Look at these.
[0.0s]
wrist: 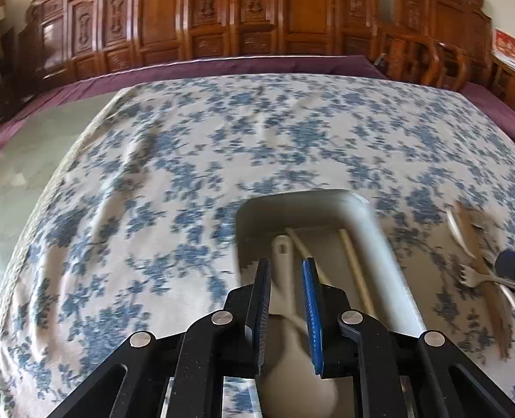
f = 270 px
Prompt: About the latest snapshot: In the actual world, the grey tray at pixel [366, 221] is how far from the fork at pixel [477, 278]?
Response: ~151 millimetres.

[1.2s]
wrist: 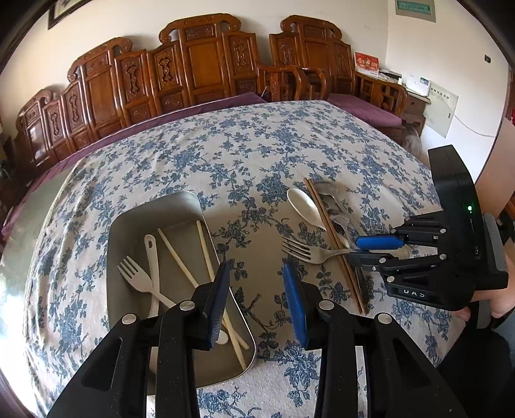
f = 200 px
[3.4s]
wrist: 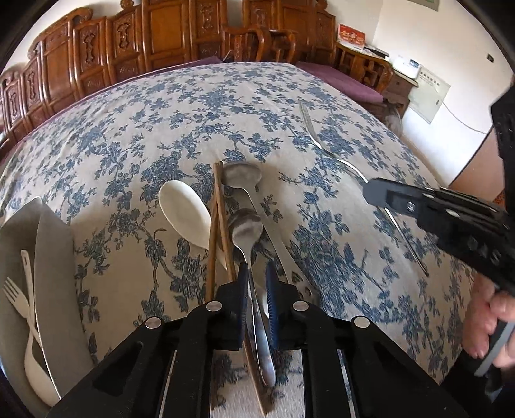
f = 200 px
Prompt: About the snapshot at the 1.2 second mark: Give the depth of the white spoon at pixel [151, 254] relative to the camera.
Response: ~219 millimetres.

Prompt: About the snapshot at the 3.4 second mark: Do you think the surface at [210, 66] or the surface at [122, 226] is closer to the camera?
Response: The surface at [122, 226].

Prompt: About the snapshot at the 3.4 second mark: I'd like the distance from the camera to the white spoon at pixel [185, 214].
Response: ~152 millimetres.

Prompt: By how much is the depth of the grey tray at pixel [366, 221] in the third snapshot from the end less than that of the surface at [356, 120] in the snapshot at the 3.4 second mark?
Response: 77 millimetres.

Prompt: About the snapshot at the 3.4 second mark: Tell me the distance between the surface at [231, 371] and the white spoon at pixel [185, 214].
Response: ~124 millimetres.

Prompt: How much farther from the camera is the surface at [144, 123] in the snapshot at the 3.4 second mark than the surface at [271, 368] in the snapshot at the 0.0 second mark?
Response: 73 millimetres.

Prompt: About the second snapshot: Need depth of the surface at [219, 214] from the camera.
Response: ~277 millimetres.

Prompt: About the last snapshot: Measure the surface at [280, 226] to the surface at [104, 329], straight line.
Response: ~173 millimetres.

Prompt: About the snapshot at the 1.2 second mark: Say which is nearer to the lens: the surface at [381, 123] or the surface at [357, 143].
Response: The surface at [357, 143].

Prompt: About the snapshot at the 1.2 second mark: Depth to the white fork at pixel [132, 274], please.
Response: ~196 millimetres.

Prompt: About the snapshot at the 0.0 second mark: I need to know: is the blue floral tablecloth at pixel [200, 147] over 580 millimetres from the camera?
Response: Nope.

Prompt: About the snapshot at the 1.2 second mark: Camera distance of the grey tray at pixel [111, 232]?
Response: ~192 millimetres.

